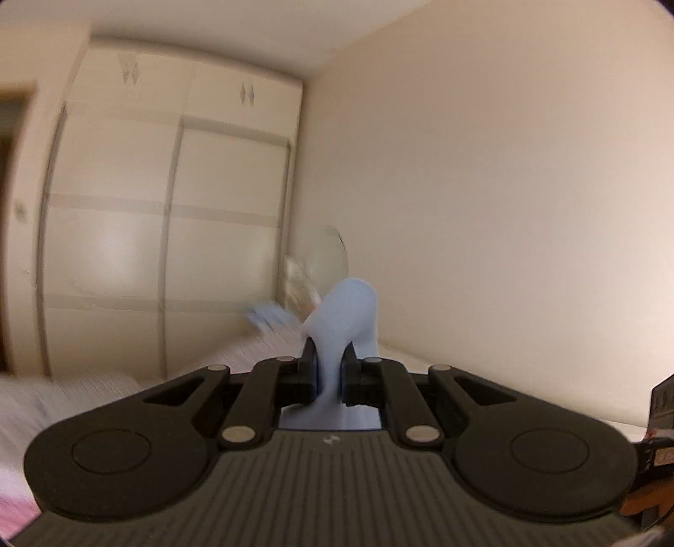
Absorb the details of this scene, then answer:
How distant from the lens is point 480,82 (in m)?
1.03

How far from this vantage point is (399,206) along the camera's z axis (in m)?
1.43

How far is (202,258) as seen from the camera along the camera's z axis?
1977mm

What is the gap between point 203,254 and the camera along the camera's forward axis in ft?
6.49

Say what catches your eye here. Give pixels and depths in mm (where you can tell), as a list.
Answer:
- cream wardrobe (169,201): 1802 mm
- blue garment (348,319)

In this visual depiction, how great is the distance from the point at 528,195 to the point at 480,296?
416 mm

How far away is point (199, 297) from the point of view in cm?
198.0

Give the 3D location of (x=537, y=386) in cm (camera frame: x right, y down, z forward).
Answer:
(70.9, 39.1, 84.7)

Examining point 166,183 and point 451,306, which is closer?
point 451,306

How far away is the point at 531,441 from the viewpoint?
0.167 ft

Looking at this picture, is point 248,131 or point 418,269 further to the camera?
point 248,131

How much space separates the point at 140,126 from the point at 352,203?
1.48 m

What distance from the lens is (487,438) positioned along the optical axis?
0.182 ft

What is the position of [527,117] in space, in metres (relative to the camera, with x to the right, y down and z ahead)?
(0.734, -0.574, 0.890)

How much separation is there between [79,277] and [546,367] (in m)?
2.36

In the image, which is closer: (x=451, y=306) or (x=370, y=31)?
(x=451, y=306)

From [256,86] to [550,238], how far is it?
219.1cm

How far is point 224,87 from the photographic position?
191.7 cm
